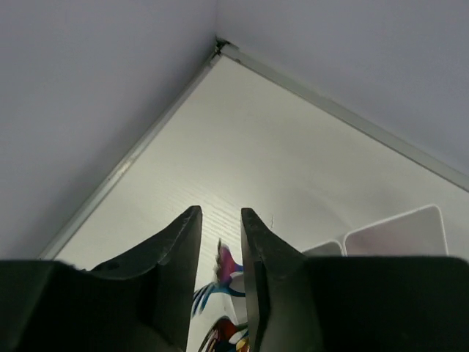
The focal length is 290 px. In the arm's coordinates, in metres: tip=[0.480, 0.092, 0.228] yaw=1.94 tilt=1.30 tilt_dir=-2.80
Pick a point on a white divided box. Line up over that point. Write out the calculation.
White divided box: at (414, 232)
Spot straight below the gripper: (207, 264)
Error right in the image ≈ 0.181 m
Error up in the image ≈ 0.016 m
Image right, in the arm's axes = (cos(yaw), sin(yaw)) = (cos(1.94), sin(1.94)) = (-0.361, 0.933)
Image up, in the arm's axes = (-sin(yaw), cos(yaw)) = (-0.933, -0.361)
Move = error right × image right + error up × image up = 0.181 × (-0.361, 0.933) + 0.016 × (-0.933, -0.361) = (-0.080, 0.163) m
Goal = tip + move = (0.480, 0.092) + (-0.080, 0.163) = (0.400, 0.255) m
Distance to move = √((-0.080)² + 0.163²) = 0.182 m
Already lined up (within 0.02 m)? 0.182 ≥ 0.02, so no
